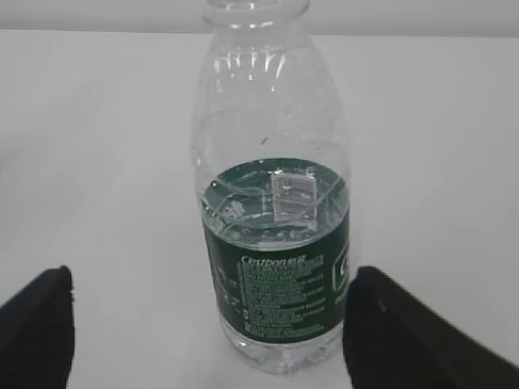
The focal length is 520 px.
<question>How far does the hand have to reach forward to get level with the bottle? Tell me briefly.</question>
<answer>0.065 m ahead.</answer>
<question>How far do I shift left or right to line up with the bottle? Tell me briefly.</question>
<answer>0.035 m to the right to line up with the bottle.</answer>
